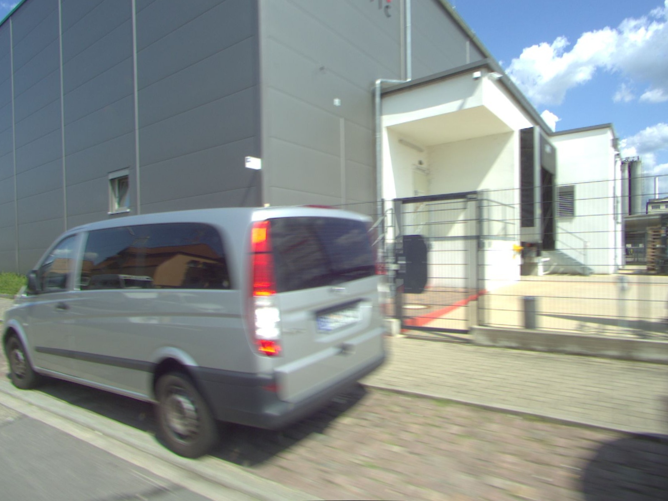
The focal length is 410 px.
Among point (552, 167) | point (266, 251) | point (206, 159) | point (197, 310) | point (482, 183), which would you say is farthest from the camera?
point (552, 167)

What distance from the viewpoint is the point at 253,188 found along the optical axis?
8.73 metres

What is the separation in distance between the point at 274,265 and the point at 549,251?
14757mm

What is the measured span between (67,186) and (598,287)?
56.3 feet

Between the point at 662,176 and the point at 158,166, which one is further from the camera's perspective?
the point at 158,166

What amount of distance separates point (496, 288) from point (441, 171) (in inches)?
192

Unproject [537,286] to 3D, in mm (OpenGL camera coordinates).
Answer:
(5667, -967, -11167)

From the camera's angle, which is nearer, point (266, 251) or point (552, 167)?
point (266, 251)

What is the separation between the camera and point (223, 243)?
2.91m

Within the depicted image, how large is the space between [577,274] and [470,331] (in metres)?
12.4

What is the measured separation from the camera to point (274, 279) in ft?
9.10

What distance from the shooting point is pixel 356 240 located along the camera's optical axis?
4.00 meters

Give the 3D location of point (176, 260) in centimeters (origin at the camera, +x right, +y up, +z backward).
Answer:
(-191, -12, -509)

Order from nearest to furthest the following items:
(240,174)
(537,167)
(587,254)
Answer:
(240,174) < (537,167) < (587,254)

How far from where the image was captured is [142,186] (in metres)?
11.5

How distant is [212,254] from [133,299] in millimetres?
2032

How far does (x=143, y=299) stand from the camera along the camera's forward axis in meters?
3.40

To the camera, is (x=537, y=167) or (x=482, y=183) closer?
(x=537, y=167)

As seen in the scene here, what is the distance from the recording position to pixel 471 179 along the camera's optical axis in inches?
526

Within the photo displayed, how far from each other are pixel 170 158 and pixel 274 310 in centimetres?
908

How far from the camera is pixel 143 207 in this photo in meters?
11.5

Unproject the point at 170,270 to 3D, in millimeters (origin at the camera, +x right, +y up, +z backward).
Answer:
(-1945, -229, -4969)

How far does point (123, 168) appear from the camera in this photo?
12189 mm
